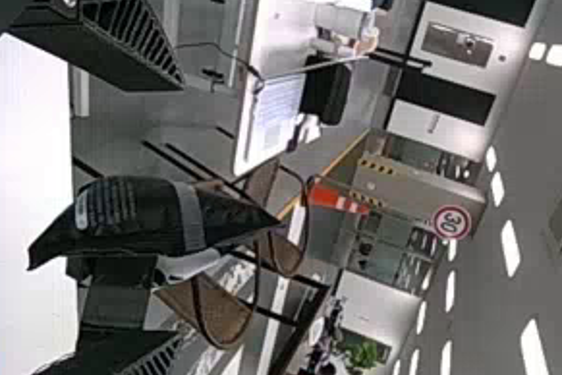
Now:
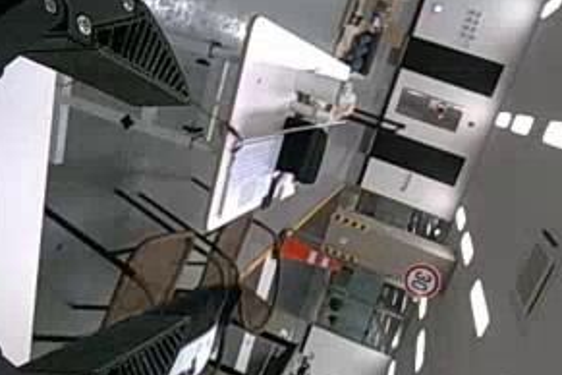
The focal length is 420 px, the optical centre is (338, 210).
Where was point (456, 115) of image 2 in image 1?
[486, 49]
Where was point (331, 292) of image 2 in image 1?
[360, 238]
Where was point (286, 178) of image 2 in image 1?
[311, 121]
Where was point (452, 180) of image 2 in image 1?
[482, 120]
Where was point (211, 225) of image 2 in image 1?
[238, 169]
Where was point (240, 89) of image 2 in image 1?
[258, 27]
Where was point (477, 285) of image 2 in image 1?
[508, 225]
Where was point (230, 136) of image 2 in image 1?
[251, 76]
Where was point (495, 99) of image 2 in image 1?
[528, 29]
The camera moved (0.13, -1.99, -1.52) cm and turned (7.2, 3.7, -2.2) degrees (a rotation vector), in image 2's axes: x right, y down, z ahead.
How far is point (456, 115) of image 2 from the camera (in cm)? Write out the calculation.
Match in image 1: (486, 49)
Lens distortion: small
Without the rotation = (486, 49) rotated by (-7.2, -3.7, 2.2) degrees = (456, 114)
Parallax in y = 114 − 115 = -1 px, too small to triangulate
Estimated depth ≈ 847.1 cm
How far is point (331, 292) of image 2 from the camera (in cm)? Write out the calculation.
Match in image 1: (360, 238)
Lens distortion: small
Without the rotation = (360, 238) rotated by (-7.2, -3.7, 2.2) degrees = (331, 292)
Parallax in x = 331 − 331 = 0 px, too small to triangulate
Estimated depth ≈ 1013.1 cm
